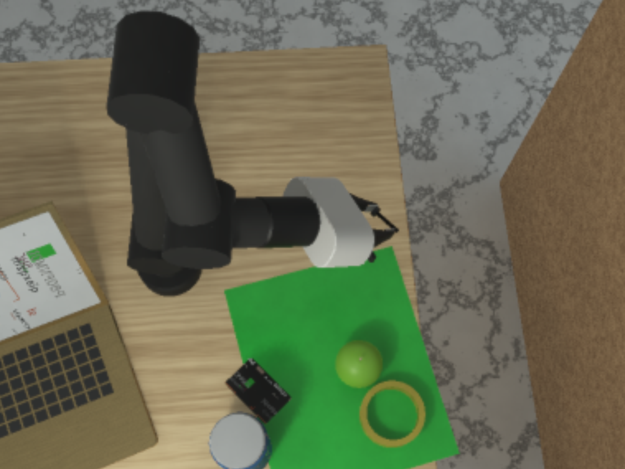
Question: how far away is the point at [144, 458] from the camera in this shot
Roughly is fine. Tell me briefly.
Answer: Roughly 111 centimeters from the viewpoint.

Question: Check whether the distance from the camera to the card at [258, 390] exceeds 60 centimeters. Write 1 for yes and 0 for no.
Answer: 1

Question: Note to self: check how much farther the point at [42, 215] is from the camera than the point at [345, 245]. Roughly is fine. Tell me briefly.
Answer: Roughly 15 centimeters.

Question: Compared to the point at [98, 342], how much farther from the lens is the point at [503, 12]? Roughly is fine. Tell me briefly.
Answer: 99 centimeters, approximately.

